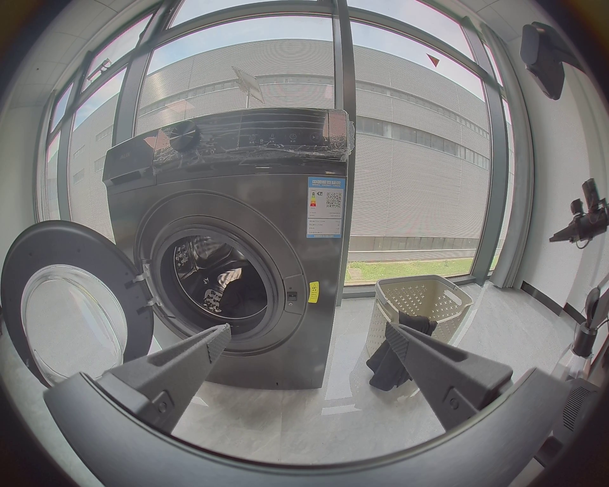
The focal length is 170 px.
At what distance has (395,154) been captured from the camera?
0.829 meters

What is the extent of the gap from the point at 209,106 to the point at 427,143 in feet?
4.475

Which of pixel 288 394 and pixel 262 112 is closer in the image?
pixel 262 112

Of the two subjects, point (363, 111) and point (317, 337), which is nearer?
point (317, 337)

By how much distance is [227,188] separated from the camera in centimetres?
27.2

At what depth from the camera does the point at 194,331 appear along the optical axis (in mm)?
385

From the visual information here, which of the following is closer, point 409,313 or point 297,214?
point 297,214

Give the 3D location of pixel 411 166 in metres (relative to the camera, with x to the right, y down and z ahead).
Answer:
(0.671, -0.474, 0.854)

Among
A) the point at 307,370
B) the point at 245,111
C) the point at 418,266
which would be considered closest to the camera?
the point at 245,111

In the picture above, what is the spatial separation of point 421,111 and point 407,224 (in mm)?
762

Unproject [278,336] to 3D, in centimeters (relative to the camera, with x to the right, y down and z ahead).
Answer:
(-6.5, 24.2, 39.2)

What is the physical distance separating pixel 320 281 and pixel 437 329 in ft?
1.596

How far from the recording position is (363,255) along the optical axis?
1.030 m

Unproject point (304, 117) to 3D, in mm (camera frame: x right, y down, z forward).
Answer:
(0, -217, 241)

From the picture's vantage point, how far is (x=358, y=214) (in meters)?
0.938

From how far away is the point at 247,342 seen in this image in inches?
15.66

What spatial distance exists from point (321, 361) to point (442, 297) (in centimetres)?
63.1

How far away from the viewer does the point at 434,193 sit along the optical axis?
36.04 inches

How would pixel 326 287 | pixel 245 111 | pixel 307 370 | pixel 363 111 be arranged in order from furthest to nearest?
pixel 363 111
pixel 307 370
pixel 326 287
pixel 245 111

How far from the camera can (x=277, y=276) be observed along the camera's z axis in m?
0.341

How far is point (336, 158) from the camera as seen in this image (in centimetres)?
25.9

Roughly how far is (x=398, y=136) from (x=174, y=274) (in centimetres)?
125.7

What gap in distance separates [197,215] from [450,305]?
967 millimetres
